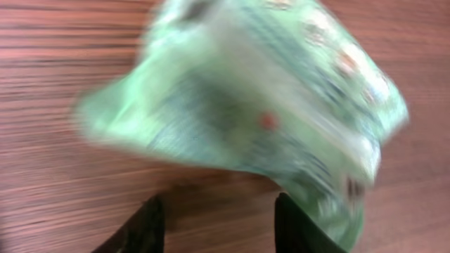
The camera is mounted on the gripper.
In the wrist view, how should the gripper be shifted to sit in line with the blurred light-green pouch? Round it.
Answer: Shift it 0.01 m right and 0.03 m up.
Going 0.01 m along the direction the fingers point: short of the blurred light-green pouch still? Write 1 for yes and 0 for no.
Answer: 1
